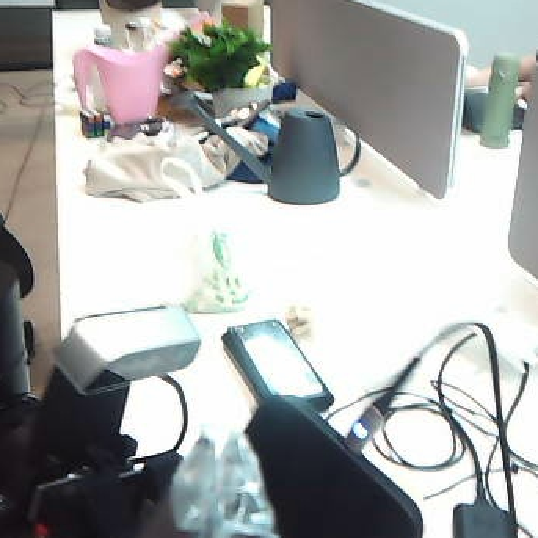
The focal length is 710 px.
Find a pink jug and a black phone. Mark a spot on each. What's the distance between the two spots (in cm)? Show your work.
Pink jug: at (132, 74), depth: about 165.0 cm
Black phone: at (264, 352), depth: about 89.5 cm
Offset in the image plane: about 55.4 cm
Depth offset = 165.0 - 89.5 = 75.5 cm
Distance = sqrt(offset in the image plane^2 + depth offset^2) = sqrt(55.4^2 + 75.5^2) = 93.6 cm
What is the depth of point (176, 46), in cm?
174.0
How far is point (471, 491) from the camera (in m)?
0.719
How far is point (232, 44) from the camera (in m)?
1.679
